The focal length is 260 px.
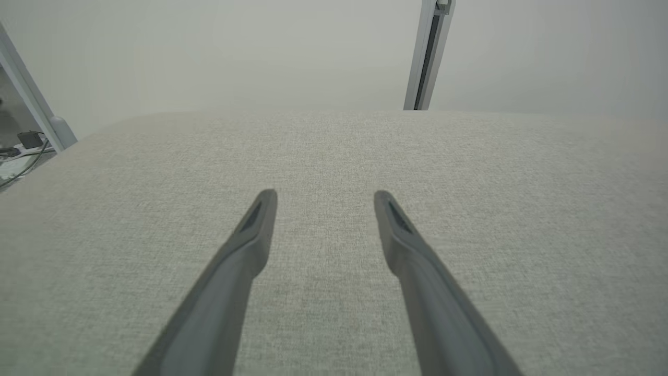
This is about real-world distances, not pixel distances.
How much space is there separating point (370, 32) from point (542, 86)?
479 mm

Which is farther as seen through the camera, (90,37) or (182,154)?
(90,37)

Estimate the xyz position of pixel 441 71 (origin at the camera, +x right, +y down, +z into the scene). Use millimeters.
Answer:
(275, -272, 643)

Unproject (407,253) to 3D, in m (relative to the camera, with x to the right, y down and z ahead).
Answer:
(0.022, 0.022, 0.075)

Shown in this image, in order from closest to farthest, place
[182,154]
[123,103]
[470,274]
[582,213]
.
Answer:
[470,274] → [582,213] → [182,154] → [123,103]

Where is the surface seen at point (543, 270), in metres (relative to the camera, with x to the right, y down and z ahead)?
(0.137, 0.060, 0.162)

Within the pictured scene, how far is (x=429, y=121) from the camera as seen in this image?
13.72 inches

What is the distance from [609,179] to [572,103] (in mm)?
625

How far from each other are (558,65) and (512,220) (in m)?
0.681

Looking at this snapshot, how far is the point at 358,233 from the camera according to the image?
0.616 feet

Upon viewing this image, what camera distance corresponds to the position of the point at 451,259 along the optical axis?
0.170m

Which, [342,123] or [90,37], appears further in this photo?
[90,37]

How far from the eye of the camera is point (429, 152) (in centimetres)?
27.5

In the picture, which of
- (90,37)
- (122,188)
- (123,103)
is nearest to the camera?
(122,188)

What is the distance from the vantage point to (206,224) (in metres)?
0.196

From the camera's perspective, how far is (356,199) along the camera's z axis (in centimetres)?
21.6

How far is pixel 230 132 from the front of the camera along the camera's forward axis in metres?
0.331

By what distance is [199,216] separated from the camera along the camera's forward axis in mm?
203

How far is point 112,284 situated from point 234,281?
0.499ft

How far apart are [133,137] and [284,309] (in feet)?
1.076

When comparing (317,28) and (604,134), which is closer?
(604,134)

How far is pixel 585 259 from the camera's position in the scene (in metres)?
0.167

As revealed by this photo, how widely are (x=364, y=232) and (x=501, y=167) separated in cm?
16.1
